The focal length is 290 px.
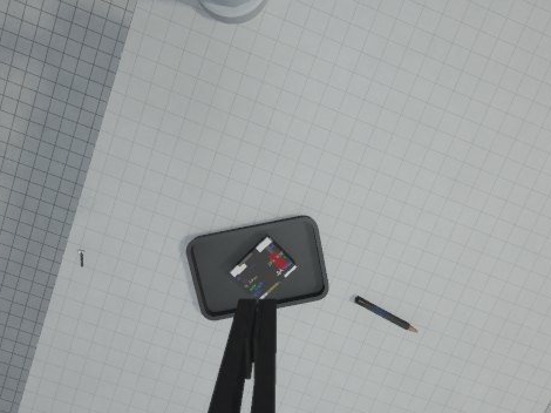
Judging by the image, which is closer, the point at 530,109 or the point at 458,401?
the point at 530,109

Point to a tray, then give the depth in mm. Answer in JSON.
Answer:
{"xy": [236, 244], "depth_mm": 380}

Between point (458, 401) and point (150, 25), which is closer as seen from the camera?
point (150, 25)

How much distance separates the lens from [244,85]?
0.356m

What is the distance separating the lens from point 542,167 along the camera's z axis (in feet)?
1.207

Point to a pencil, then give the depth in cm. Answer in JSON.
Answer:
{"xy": [385, 313], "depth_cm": 38.5}

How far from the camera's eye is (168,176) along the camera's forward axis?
372 mm

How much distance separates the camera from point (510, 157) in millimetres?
367

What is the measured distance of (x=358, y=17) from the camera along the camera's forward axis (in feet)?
1.132

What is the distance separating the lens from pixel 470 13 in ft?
1.128

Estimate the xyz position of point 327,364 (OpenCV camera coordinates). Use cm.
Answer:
(7.3, 22.2, 40.6)

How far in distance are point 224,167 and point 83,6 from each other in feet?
3.668

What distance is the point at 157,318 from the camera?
398 mm

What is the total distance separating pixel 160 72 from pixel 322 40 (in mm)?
201

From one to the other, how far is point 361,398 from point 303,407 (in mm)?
85

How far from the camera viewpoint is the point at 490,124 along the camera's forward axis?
0.361 meters

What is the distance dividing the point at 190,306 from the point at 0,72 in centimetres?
126.7

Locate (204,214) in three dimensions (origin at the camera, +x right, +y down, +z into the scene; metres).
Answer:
(-0.092, 0.010, 0.378)

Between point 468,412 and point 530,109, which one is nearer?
point 530,109

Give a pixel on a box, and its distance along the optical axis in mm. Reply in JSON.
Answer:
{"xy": [263, 266], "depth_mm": 362}
